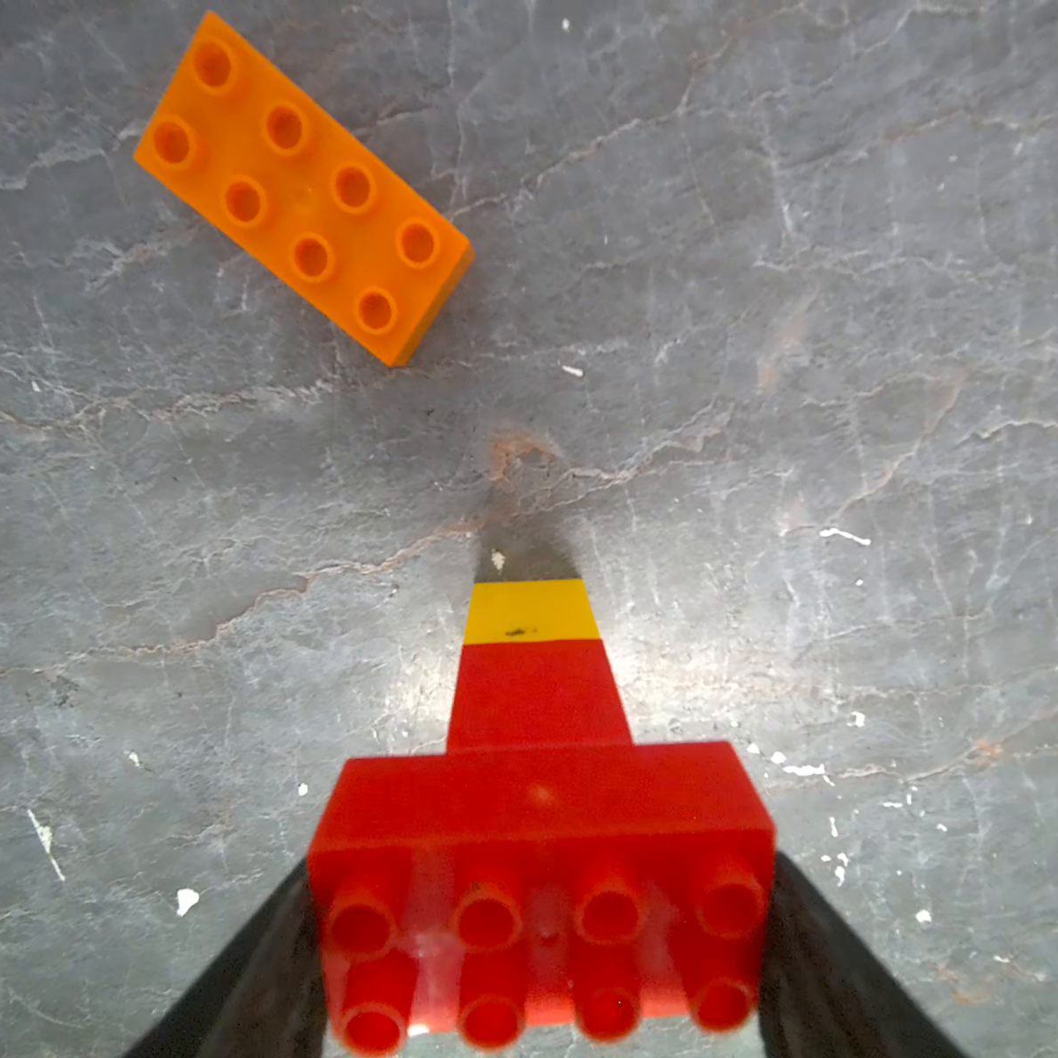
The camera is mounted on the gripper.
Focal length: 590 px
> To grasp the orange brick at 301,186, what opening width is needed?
Roughly 0.032 m
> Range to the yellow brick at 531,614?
Roughly 0.150 m
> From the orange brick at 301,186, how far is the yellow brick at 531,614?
Roughly 0.103 m
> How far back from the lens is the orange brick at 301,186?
Roughly 0.124 m
